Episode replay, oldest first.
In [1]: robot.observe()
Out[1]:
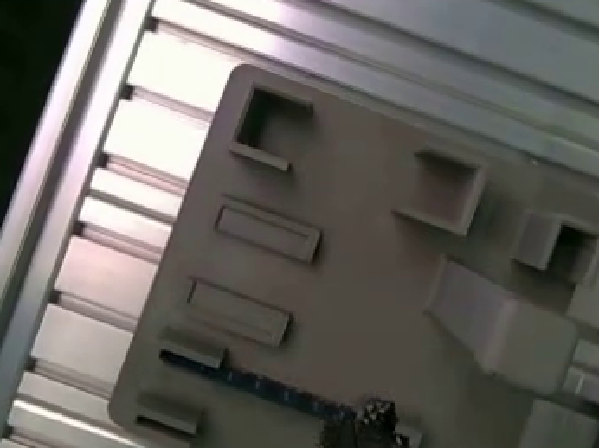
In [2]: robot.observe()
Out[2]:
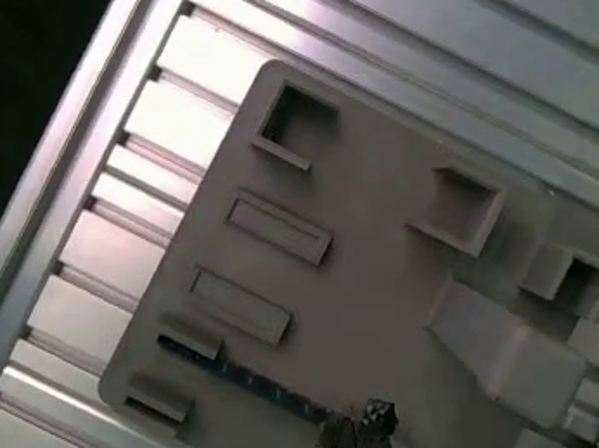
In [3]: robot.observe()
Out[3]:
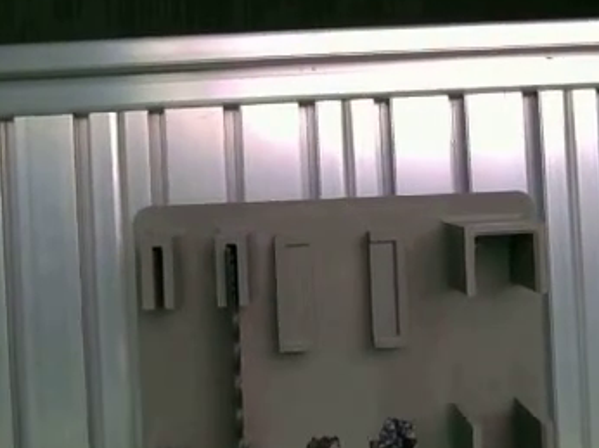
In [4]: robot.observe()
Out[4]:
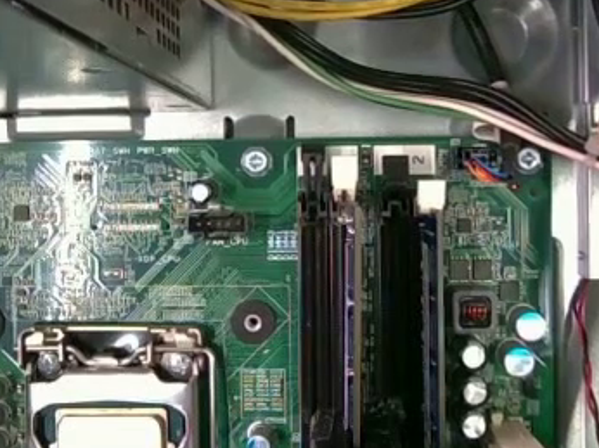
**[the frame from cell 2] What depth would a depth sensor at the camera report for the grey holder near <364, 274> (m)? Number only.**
0.373

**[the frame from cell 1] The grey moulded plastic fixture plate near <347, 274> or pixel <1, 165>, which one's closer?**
grey moulded plastic fixture plate near <347, 274>

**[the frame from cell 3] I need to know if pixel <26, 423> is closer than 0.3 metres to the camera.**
No.

